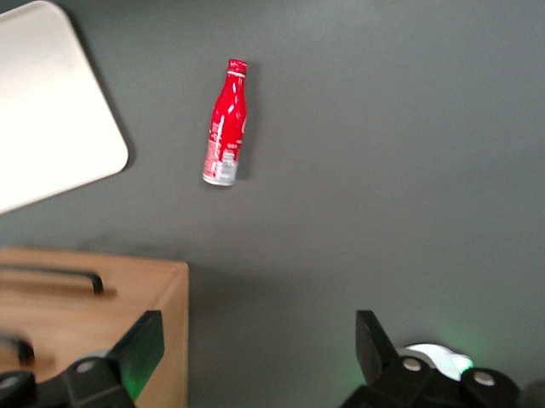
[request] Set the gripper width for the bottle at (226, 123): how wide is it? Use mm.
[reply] roughly 51 mm
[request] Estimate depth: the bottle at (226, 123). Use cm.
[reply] Roughly 48.7 cm.
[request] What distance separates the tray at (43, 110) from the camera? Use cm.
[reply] Depth: 51.4 cm.
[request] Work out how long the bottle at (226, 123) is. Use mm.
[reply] Roughly 187 mm.
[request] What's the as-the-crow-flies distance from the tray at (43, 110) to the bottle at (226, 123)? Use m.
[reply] Somewhere around 0.299 m.
